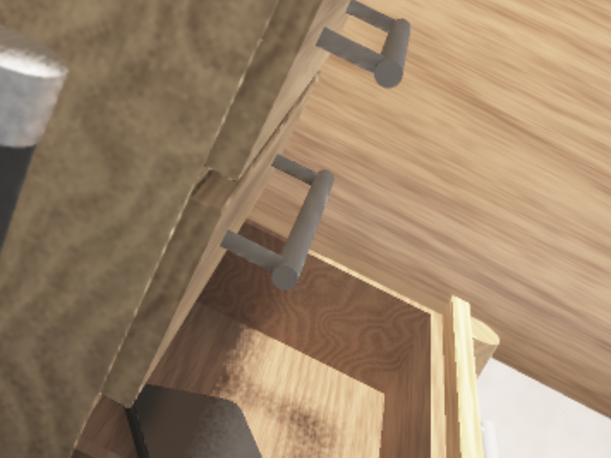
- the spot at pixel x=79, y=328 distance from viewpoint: 12.8 in
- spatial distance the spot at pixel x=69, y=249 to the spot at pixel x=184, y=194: 1.7 in
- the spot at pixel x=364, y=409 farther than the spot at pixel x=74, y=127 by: 12.8 in
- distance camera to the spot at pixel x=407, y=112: 33.7 in
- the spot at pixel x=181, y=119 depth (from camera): 11.8 in
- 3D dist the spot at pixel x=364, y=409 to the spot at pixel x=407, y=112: 12.5 in
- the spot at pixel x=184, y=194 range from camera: 12.1 in
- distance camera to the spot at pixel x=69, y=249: 12.5 in
